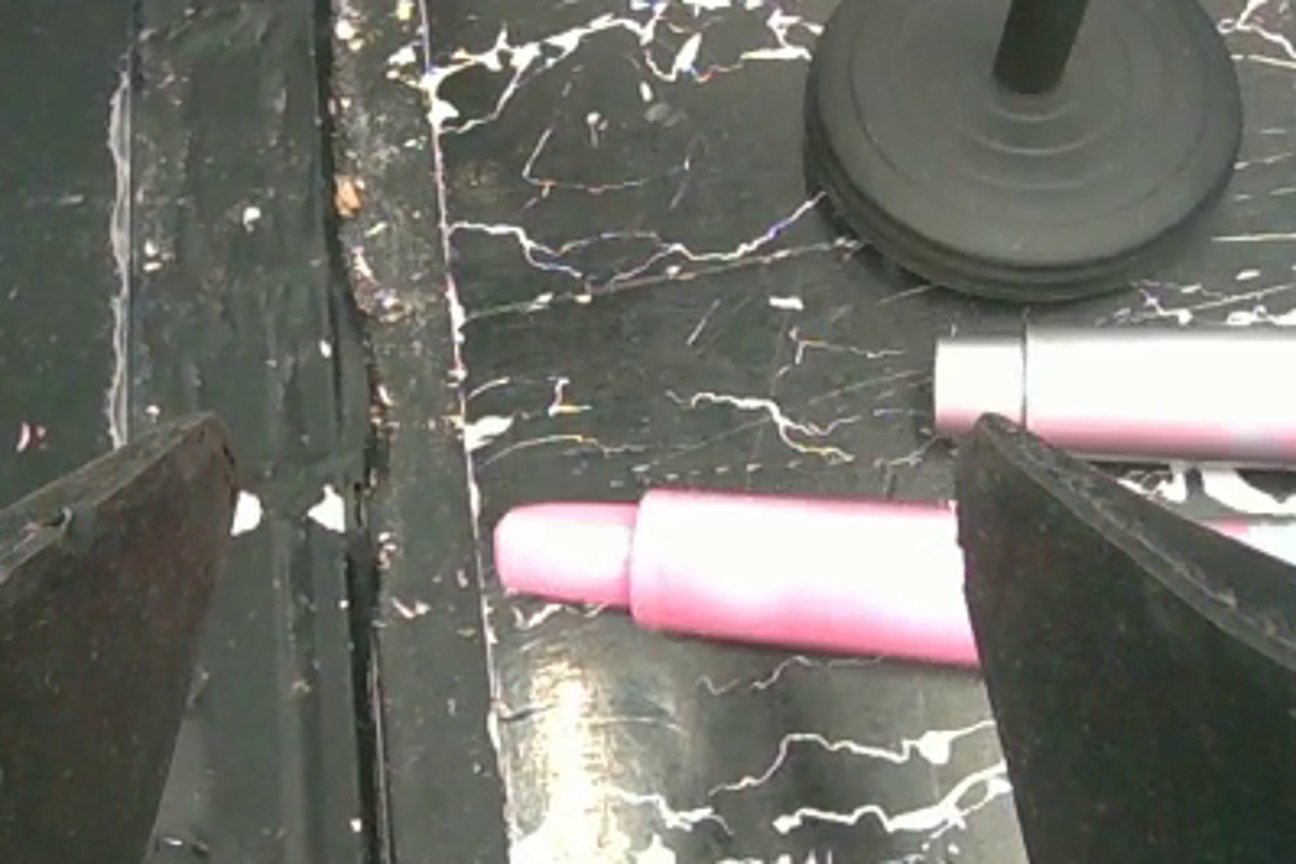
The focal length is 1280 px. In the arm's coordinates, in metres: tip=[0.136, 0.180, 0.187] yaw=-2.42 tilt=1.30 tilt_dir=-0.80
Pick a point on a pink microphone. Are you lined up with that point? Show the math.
Pink microphone: pixel (852, 576)
Going straight down, the gripper lands at: (726, 661)
Gap right in the image ≈ 0.032 m
Gap up in the image ≈ 0.015 m
Image right, in the arm's axes = (cos(yaw), sin(yaw)) = (cos(-2.42), sin(-2.42)) = (-0.751, -0.661)
Image up, in the arm's axes = (-sin(yaw), cos(yaw)) = (0.661, -0.751)
Move = gap right × image right + gap up × image up = 0.032 × (-0.751, -0.661) + 0.015 × (0.661, -0.751) = (-0.014, -0.032) m
Goal = tip + move = (0.136, 0.180) + (-0.014, -0.032) = (0.122, 0.148) m
Length of the move = √((-0.014)² + (-0.032)²) = 0.035 m
Lined up (within 0.02 m)? 0.035 ≥ 0.02, so no
